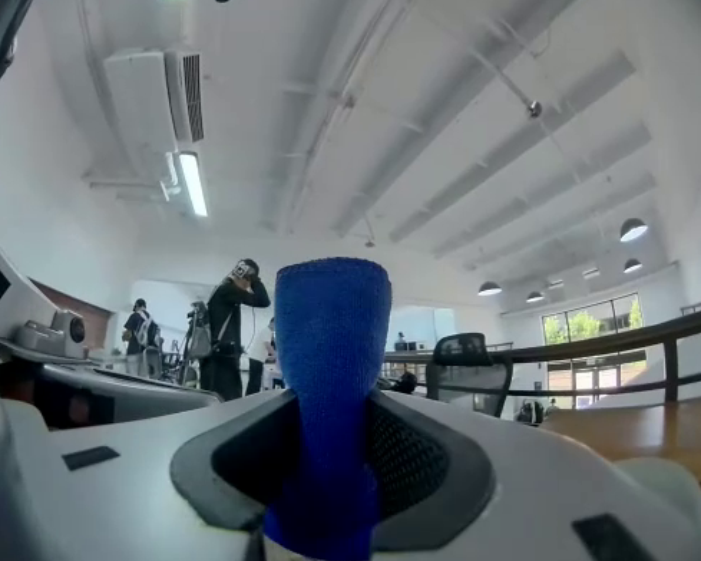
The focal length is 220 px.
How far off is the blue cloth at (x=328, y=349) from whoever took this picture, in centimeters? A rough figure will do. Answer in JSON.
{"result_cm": 9}

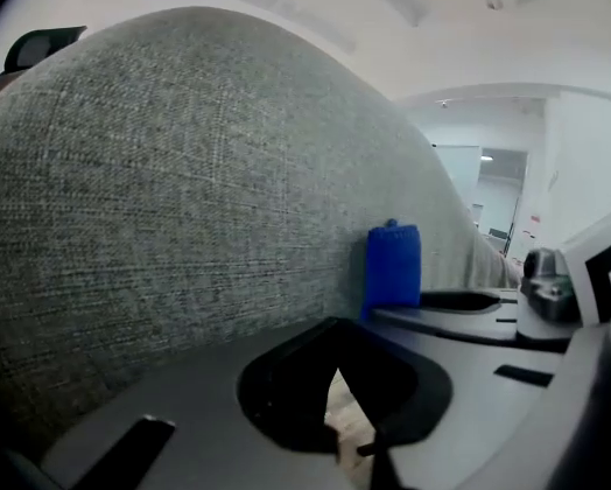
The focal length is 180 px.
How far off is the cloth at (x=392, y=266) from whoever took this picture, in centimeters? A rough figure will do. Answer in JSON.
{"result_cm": 12}

